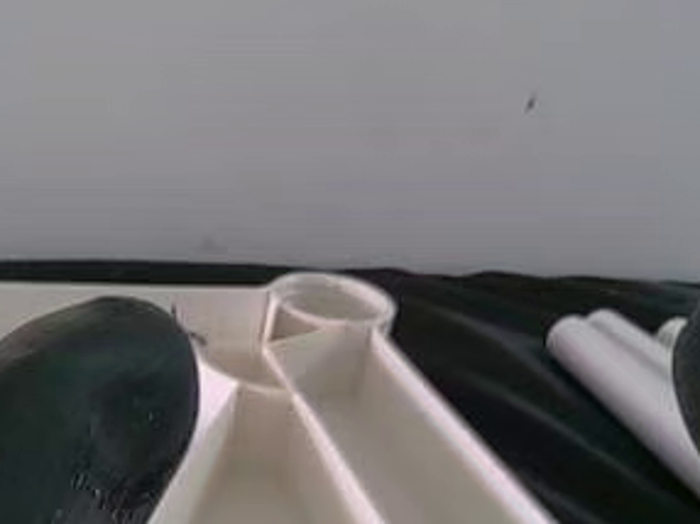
<question>is point [363, 358] closer than 9.4 in to the camera
Options: No | Yes</question>
<answer>No</answer>
<question>Estimate the distance that separates point [135, 363] and point [564, 326].
Options: 19 in | 10 in</question>
<answer>19 in</answer>
<question>the depth at point [564, 326]?
Options: 15 in | 7 in | 22 in | 10 in</question>
<answer>22 in</answer>
